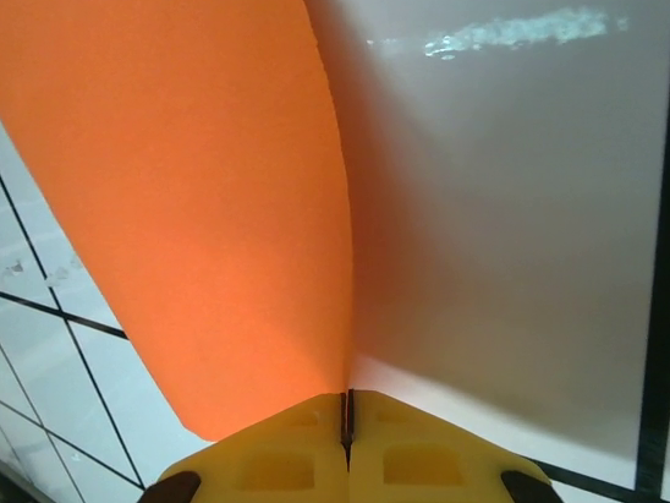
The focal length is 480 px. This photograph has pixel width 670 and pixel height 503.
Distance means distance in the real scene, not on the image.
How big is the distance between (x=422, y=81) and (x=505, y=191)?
21mm

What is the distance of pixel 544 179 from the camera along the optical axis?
7.0 cm

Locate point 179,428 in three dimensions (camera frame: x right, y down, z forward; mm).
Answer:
(-58, 66, 181)

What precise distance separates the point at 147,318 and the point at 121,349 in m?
0.04

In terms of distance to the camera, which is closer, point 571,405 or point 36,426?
point 571,405

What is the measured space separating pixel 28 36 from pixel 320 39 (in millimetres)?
82

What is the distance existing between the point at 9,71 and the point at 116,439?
16.9 cm

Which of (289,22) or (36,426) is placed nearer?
(289,22)

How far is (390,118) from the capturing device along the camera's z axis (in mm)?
79

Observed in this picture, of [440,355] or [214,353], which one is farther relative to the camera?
[214,353]

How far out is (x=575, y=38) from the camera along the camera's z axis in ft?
0.20

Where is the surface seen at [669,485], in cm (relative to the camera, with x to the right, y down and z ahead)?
(5.6, 3.9, 8.1)

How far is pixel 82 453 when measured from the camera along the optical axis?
0.885 feet

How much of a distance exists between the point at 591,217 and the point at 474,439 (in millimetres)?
36

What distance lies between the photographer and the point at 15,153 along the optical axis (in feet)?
0.52

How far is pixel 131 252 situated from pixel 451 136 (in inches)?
3.76

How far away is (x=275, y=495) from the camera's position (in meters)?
0.06

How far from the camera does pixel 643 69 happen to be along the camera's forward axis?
5.8 cm

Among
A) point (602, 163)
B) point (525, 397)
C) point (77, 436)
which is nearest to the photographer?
point (602, 163)

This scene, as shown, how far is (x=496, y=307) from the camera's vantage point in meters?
0.08

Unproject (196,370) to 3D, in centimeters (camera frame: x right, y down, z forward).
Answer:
(-4.0, 3.4, 14.0)

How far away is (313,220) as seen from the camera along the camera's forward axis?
3.68 inches

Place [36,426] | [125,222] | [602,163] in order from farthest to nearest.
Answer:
[36,426]
[125,222]
[602,163]
